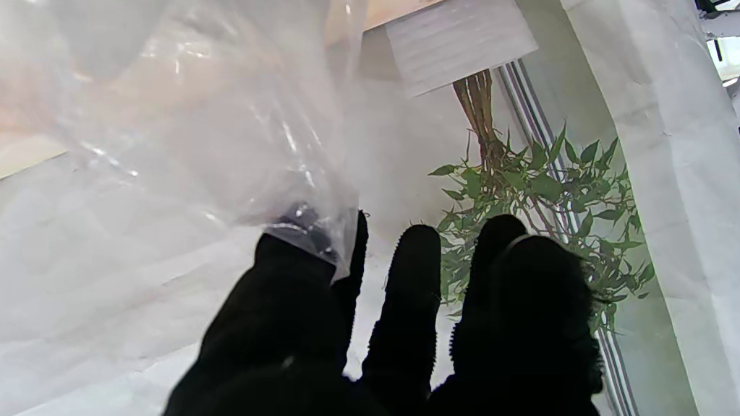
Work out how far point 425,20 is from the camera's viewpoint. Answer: 447 mm.
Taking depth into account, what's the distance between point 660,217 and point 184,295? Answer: 557 mm.
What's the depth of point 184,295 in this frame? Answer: 442 mm.
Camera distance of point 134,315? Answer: 435 mm.
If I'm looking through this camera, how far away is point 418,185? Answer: 451 mm.
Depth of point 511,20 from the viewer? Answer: 449 mm.
